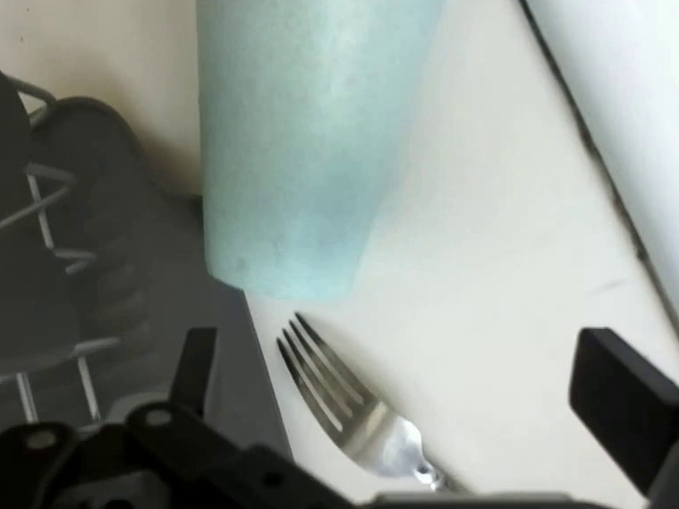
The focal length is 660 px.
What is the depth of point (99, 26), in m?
0.308
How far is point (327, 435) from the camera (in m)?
0.254
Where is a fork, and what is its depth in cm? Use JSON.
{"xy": [360, 425], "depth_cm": 24.9}
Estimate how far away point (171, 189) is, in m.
0.293
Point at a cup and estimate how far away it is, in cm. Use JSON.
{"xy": [314, 125], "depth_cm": 19.6}
